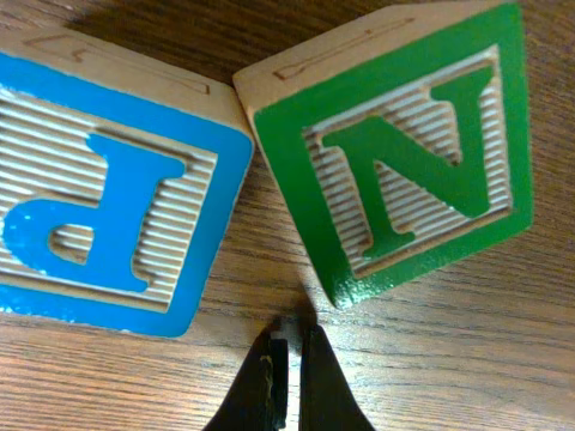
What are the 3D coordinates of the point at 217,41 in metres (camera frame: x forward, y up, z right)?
(0.063, 0.029, -0.012)

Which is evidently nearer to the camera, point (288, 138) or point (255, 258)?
point (288, 138)

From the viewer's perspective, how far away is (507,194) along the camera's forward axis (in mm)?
50

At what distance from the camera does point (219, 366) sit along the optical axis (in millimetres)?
97

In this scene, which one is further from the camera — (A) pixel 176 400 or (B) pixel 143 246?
(A) pixel 176 400

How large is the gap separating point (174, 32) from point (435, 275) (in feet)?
0.256

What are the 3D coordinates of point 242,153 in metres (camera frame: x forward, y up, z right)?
(0.042, 0.007, -0.005)

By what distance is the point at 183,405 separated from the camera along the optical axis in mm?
101

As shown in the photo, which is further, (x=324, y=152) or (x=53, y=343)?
(x=53, y=343)

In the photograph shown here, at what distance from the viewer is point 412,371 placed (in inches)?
4.38

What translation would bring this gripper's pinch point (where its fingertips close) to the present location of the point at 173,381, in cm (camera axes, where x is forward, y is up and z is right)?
(0.1, -0.8, -2.6)

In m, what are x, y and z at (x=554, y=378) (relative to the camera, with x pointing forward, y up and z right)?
(0.125, -0.052, 0.085)

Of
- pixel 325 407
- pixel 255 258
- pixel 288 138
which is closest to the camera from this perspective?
pixel 288 138

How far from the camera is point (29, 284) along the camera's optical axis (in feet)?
0.144

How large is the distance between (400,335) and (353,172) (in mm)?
73

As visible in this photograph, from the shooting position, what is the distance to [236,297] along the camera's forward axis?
0.088 meters

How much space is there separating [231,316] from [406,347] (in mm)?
50

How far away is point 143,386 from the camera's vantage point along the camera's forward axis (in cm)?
9.6

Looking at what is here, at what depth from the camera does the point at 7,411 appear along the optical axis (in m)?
0.092

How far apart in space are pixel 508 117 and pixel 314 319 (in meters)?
0.065

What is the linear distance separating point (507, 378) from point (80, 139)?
0.134m

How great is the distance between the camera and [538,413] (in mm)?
133

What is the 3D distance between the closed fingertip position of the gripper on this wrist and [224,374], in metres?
0.015

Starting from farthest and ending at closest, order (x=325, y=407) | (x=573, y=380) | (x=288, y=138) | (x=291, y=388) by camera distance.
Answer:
(x=573, y=380) > (x=291, y=388) > (x=325, y=407) > (x=288, y=138)

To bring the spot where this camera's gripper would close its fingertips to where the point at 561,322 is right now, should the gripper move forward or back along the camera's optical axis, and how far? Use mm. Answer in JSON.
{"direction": "forward", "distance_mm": 18}

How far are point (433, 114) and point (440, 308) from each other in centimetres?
7.2

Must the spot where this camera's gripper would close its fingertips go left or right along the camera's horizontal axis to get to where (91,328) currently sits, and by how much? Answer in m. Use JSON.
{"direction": "left", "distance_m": 0.040}
